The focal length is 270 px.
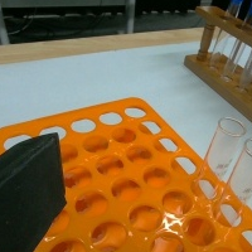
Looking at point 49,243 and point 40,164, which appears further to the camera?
point 49,243

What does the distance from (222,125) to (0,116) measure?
229mm

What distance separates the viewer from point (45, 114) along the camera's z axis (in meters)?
0.299

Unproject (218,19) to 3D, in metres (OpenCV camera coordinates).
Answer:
(0.114, -0.132, 0.327)

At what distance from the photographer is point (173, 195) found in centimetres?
17.0

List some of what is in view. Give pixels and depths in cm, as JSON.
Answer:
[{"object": "orange rack", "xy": [149, 215], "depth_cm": 16.0}]

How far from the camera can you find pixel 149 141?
0.667 ft

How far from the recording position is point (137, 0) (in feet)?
7.533

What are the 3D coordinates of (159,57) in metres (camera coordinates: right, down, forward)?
(0.052, -0.106, 0.422)

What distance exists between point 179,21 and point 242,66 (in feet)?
7.073

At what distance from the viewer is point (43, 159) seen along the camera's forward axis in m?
0.079

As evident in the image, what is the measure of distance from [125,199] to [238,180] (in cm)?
7.0

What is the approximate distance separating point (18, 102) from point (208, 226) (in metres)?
0.239

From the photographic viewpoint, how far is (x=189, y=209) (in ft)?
0.523

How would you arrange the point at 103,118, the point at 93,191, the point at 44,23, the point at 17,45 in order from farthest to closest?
the point at 44,23, the point at 17,45, the point at 103,118, the point at 93,191

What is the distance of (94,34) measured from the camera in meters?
1.993

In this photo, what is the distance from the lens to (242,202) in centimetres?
14.1

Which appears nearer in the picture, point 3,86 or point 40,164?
point 40,164
